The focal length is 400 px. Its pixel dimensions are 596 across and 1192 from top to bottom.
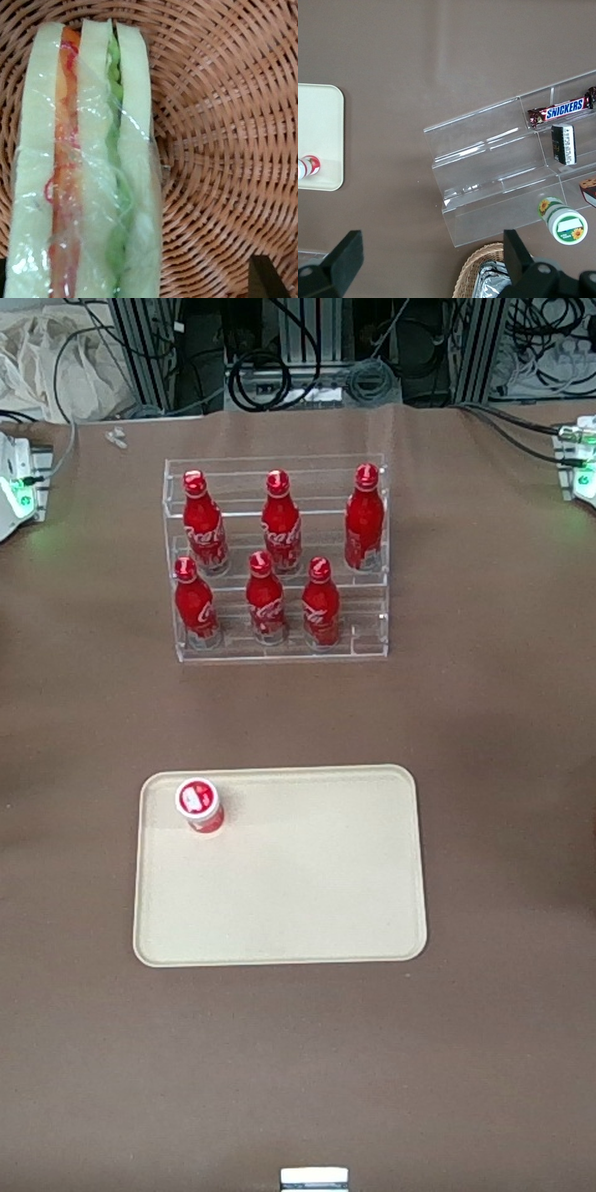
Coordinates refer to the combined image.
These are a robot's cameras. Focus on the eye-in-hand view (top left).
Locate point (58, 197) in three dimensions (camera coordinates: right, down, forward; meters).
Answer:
(-0.031, 0.017, 0.143)

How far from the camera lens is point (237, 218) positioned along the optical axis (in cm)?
21.6

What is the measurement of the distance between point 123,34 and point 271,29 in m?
0.072

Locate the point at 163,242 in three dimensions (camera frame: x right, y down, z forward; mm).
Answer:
(9, 52, 226)

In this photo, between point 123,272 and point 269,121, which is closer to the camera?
point 123,272

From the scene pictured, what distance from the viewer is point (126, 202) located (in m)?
0.149

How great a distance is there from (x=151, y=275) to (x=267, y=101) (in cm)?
10.3

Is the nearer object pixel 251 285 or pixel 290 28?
pixel 251 285

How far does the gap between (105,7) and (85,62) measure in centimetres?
4.6

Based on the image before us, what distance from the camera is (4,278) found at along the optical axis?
141mm

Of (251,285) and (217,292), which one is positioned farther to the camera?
(217,292)

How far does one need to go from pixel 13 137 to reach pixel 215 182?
0.108m

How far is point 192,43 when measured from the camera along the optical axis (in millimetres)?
197

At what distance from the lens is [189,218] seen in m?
0.218

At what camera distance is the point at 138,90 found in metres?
0.169

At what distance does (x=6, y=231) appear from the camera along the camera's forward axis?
0.757ft

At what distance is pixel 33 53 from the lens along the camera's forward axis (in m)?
0.169

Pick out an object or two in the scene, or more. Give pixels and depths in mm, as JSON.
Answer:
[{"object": "sandwich", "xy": [89, 223], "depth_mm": 142}]
